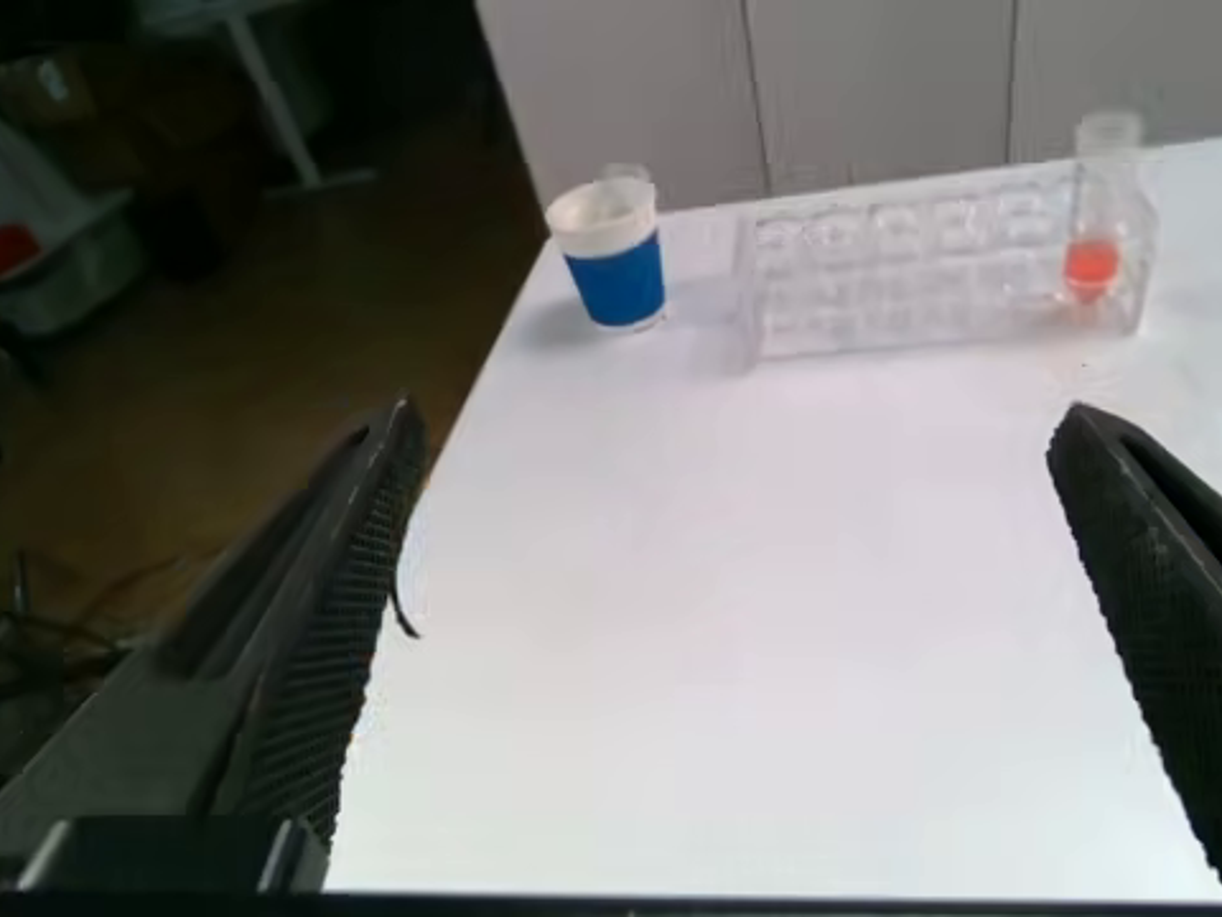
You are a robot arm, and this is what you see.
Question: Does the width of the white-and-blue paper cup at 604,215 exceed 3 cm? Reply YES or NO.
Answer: YES

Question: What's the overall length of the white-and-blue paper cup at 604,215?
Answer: 10.7 cm

